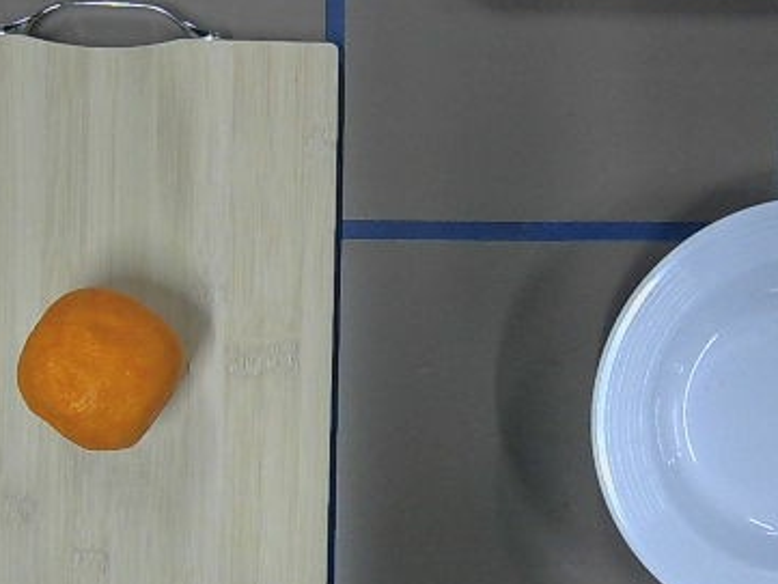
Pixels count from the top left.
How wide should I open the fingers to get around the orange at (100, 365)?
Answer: About 7.0cm
